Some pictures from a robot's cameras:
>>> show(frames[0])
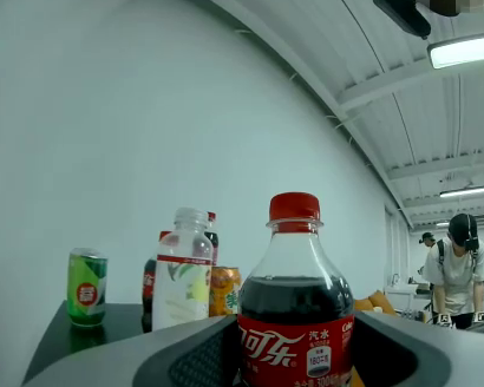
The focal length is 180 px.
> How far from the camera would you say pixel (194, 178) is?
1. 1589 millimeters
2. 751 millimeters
2
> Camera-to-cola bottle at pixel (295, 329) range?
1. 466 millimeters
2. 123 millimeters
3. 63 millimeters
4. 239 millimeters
3
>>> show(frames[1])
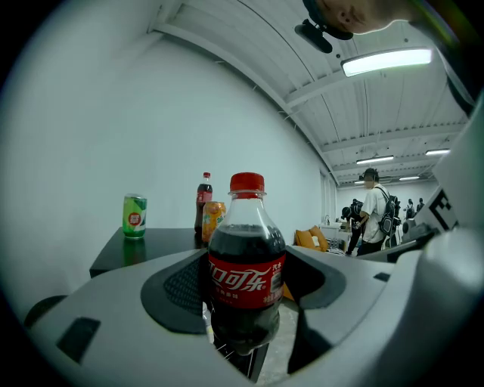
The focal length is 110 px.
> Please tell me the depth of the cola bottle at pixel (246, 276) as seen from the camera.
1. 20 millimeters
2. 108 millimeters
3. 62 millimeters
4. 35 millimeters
3
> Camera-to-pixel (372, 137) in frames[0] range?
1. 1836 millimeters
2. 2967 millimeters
1
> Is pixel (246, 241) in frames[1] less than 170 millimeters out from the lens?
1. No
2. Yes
2
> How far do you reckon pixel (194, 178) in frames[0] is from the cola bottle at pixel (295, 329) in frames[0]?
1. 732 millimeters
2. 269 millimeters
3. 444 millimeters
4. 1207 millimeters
1
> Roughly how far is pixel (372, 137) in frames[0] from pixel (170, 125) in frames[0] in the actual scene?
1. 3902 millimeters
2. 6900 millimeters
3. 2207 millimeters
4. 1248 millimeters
3
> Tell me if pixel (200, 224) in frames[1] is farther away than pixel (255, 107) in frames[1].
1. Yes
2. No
2
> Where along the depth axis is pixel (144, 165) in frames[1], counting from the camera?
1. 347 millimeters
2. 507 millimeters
2
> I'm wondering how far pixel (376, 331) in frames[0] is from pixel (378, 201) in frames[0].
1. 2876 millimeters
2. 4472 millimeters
1
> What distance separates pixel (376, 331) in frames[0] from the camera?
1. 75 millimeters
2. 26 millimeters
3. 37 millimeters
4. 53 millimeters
4
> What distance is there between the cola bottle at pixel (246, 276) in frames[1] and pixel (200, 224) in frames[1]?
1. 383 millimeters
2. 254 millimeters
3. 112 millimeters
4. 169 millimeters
1
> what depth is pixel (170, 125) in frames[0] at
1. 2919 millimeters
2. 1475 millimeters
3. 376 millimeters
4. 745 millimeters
4
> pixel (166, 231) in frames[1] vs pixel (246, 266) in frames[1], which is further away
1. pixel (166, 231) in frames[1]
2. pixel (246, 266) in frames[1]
1
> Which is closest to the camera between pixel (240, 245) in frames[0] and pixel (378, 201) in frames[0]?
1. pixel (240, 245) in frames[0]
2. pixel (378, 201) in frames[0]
1
